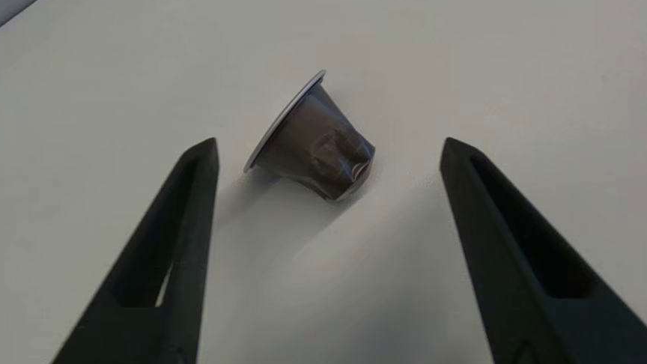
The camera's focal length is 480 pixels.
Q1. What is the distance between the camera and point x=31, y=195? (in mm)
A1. 161 millimeters

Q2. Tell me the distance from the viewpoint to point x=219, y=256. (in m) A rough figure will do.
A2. 0.15 meters

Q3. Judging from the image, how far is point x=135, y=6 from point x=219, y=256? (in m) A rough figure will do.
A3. 0.10 meters

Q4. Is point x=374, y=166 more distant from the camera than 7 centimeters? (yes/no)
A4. Yes

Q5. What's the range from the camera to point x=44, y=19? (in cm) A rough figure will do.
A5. 18 centimeters

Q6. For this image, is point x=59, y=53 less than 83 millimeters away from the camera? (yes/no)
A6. No

